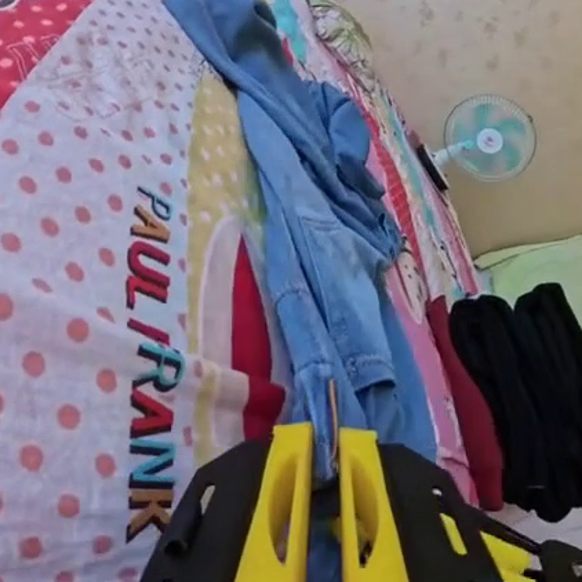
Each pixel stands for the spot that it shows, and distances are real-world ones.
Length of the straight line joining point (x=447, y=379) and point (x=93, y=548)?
52.5 cm.
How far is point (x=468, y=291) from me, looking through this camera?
111.8 cm.
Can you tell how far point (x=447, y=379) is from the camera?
53.5 cm.
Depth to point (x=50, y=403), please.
11.7 cm.
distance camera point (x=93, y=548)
11.1 cm.
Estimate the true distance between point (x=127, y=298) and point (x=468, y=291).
112.6 cm.
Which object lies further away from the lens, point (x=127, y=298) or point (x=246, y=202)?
Point (x=246, y=202).
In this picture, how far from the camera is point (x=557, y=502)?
43.9 cm.
